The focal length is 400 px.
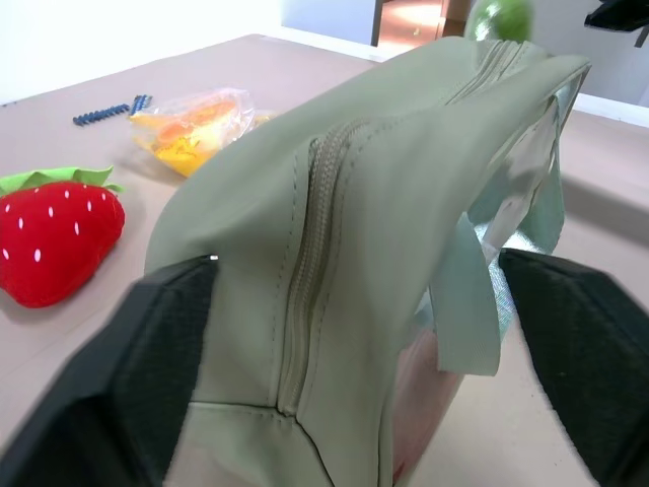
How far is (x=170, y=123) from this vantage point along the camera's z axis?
36.5cm

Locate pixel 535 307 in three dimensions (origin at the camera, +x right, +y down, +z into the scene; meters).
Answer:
(0.046, 0.014, 0.087)

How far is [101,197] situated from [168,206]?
21.2 cm

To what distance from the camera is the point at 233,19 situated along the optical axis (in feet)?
2.516

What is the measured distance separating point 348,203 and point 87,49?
64.3 centimetres

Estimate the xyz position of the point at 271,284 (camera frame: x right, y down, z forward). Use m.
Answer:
(-0.015, 0.011, 0.106)

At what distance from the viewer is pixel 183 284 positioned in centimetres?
8.2

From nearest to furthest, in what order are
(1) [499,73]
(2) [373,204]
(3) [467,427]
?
(2) [373,204] → (1) [499,73] → (3) [467,427]

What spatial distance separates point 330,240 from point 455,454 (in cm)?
15.4

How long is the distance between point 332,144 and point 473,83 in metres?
0.082

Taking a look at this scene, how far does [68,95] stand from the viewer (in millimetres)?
532

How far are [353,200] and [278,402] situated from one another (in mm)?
63

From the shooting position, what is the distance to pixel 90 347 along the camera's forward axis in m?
0.062

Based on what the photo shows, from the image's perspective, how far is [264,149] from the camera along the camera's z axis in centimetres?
10.5

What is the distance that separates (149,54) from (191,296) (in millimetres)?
699

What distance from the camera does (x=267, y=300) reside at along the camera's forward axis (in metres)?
0.108

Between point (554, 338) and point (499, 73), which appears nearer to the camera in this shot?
point (554, 338)

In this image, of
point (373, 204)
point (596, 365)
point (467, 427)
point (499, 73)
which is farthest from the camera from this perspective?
point (467, 427)

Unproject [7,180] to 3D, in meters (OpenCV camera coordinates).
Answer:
(-0.234, -0.046, 0.288)

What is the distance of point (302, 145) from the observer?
9.8 cm

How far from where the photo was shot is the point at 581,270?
0.079 meters

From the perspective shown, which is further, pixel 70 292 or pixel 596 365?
pixel 70 292
